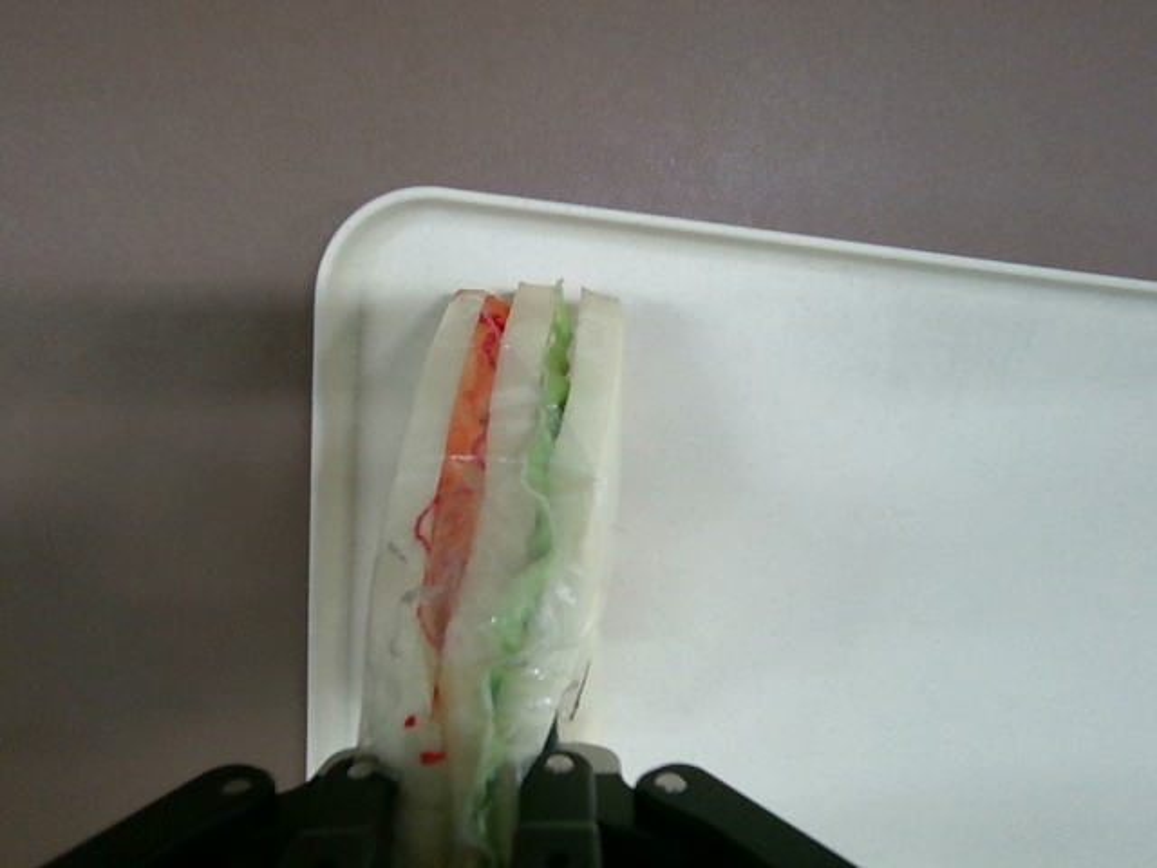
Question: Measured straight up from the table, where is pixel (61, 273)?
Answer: 0.0 cm

